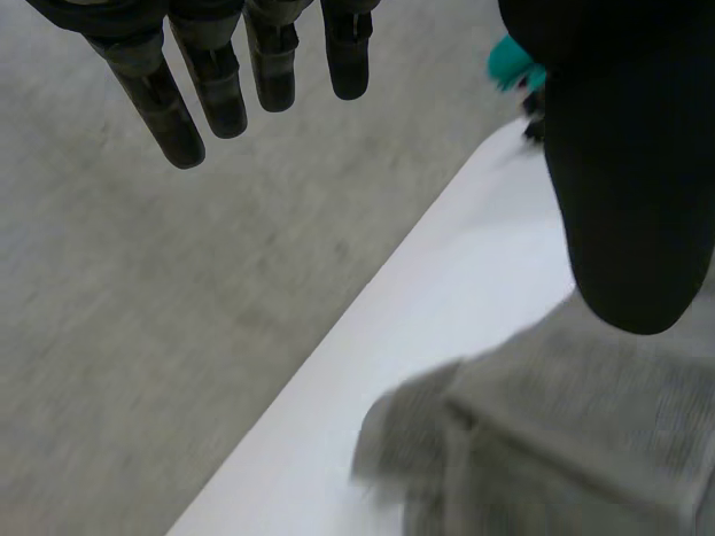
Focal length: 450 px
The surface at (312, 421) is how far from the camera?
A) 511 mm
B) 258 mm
A) 511 mm
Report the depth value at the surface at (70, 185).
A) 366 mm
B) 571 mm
B) 571 mm
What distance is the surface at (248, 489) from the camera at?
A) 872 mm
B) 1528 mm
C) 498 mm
C) 498 mm
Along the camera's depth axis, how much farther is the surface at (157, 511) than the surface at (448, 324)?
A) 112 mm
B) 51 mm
A) 112 mm
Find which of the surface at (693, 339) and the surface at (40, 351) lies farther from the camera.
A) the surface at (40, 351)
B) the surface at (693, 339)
A) the surface at (40, 351)
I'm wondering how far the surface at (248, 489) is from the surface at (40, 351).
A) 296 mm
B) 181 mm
A) 296 mm
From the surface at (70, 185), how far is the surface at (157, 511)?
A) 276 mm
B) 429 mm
B) 429 mm
